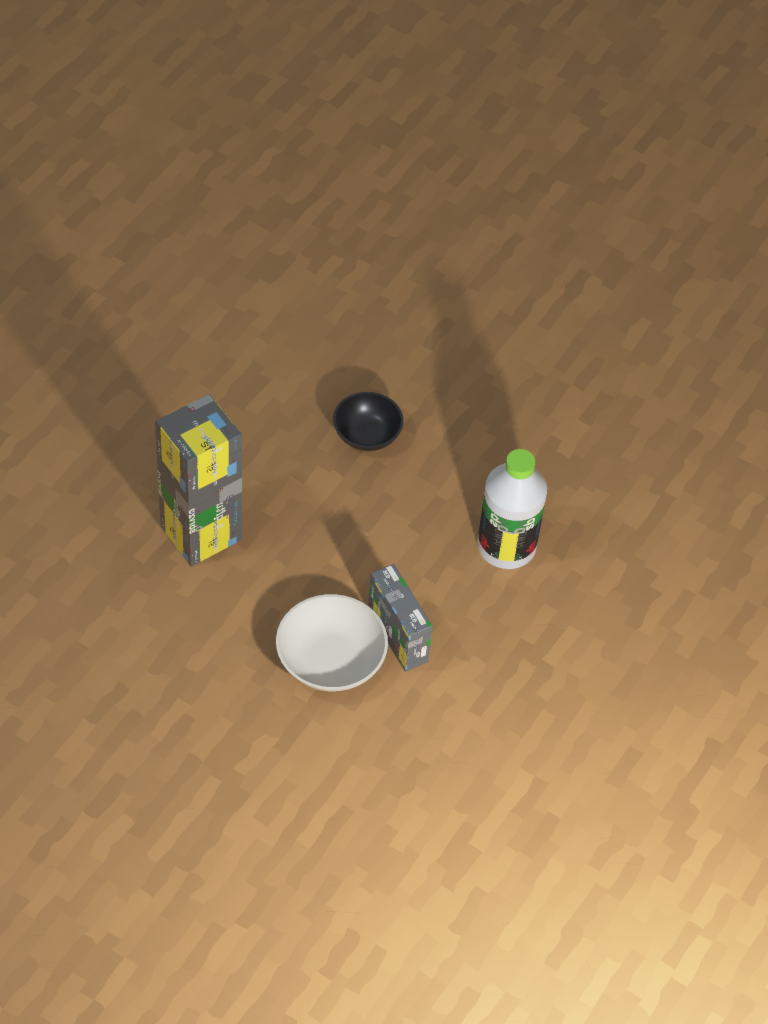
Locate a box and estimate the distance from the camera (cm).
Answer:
(199, 479), 235.3 cm

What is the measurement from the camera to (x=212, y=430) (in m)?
2.339

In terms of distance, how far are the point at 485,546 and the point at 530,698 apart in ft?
0.601

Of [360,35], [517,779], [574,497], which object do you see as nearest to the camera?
[517,779]

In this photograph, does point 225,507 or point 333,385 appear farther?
point 333,385

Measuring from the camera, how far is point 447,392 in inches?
103.47

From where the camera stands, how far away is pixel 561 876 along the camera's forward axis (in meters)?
2.283

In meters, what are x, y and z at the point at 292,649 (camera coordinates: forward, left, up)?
(2.408, 0.097, -0.145)

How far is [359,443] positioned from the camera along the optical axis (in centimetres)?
257.5

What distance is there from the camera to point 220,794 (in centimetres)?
231.6

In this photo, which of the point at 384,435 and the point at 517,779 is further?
the point at 384,435

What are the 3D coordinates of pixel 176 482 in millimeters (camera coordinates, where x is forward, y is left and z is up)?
(2377, 216, 31)

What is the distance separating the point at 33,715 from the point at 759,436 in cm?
88.5

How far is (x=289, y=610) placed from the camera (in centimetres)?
244.7

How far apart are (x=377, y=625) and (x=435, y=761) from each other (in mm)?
162

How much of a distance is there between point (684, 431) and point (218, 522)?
22.03 inches

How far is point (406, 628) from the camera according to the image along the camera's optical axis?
2.355 metres

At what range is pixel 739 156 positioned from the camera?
286.8 centimetres
